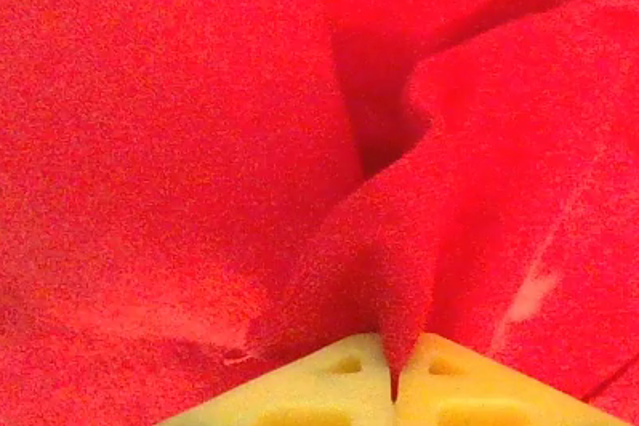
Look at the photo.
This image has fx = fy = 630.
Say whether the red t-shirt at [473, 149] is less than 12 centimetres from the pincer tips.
Yes.
